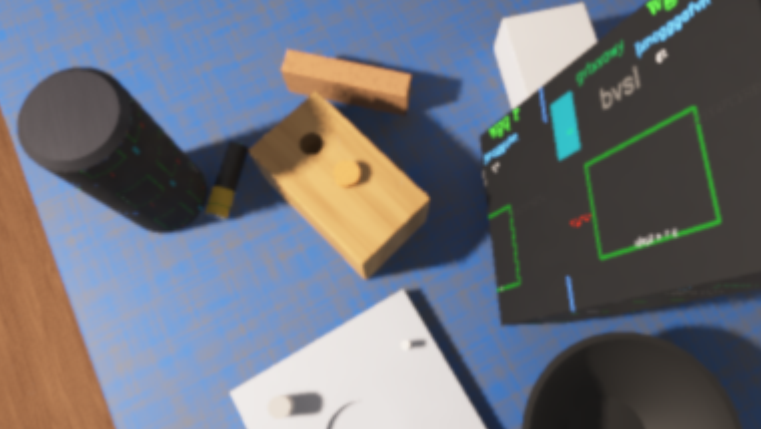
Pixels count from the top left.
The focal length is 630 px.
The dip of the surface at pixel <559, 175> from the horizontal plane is 70°.
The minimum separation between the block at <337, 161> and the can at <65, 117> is 3.8cm.
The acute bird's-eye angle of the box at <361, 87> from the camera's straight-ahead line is 72°.
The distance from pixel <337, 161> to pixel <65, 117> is 14.2cm.
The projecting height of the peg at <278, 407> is 1.7cm.
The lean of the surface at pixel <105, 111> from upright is 90°.
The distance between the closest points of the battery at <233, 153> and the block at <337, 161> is 1.5cm.
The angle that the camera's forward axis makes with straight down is 14°.
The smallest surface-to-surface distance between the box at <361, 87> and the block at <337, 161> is 1.9cm.
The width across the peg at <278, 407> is 1.3cm.
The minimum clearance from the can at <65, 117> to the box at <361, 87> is 8.0cm.
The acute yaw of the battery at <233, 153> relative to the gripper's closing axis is 77°.
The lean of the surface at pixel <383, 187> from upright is 90°.
